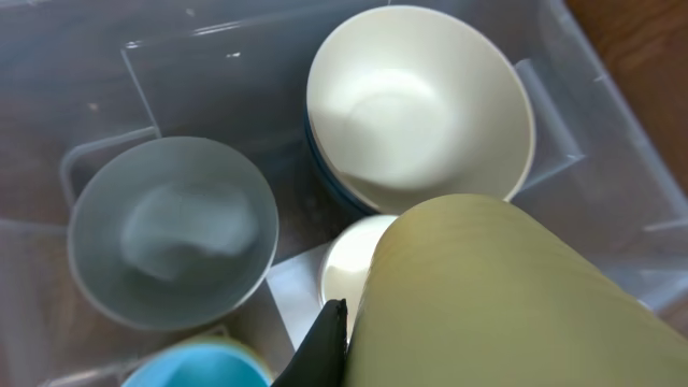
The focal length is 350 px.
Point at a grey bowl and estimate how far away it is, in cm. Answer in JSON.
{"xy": [175, 224], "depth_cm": 25.7}
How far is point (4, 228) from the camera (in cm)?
26.0
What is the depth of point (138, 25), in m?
0.287
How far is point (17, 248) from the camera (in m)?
0.257
